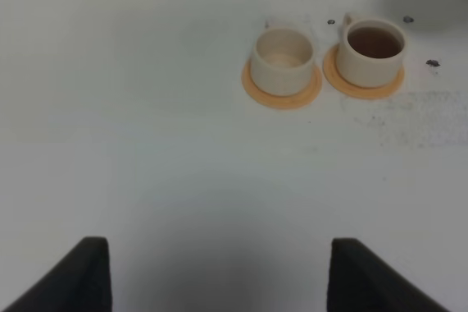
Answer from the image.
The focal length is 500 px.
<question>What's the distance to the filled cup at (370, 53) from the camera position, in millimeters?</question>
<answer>454 mm</answer>
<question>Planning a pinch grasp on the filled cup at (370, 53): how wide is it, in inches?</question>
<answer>2.1 in</answer>
